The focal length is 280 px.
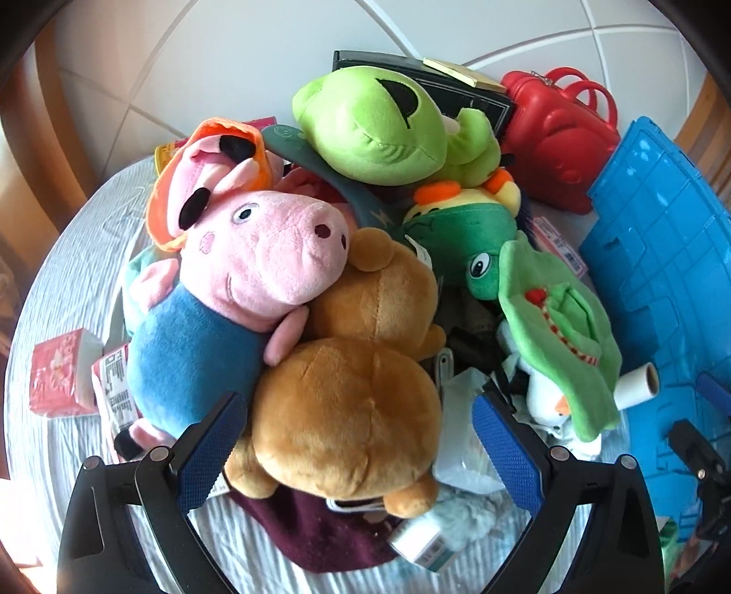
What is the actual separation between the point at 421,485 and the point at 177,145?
53.2 centimetres

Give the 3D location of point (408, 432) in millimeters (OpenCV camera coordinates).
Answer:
(26, 66, 145)

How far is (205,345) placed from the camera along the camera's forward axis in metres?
0.134

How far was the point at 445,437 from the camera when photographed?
17.3cm

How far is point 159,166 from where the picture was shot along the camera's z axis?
31.8 centimetres

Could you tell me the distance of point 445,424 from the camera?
0.181 metres

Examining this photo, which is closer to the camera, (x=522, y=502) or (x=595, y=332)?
(x=522, y=502)

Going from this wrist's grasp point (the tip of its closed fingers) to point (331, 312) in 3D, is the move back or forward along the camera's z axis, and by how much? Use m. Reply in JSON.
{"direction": "forward", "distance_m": 0.039}

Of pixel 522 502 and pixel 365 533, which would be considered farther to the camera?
pixel 365 533

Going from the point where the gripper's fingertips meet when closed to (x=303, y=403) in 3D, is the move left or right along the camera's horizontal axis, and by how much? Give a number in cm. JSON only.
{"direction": "left", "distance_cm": 2.9}

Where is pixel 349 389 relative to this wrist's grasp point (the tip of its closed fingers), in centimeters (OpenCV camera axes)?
(-0.6, 0.4, 1.1)

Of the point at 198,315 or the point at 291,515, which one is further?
the point at 291,515

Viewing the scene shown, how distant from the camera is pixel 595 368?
185 mm

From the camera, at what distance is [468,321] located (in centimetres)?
28.2

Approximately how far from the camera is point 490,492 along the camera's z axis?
0.549 ft

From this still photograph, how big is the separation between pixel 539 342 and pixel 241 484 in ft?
0.698

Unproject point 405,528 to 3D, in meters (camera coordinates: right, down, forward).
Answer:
(0.036, 0.173, 0.176)

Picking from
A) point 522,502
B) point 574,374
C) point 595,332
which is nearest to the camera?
point 522,502

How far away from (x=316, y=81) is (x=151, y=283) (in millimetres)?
211

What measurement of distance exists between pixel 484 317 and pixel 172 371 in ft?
0.921

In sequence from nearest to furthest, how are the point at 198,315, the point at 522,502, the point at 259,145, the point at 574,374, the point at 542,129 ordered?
the point at 522,502, the point at 198,315, the point at 574,374, the point at 259,145, the point at 542,129

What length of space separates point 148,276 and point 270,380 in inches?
4.72

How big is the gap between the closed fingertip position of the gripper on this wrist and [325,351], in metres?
0.033

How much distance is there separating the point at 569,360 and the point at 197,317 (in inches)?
9.74

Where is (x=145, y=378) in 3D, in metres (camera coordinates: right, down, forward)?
(-0.124, 0.038, 0.125)

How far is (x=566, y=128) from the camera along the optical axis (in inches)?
11.50

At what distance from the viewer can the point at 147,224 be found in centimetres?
20.2
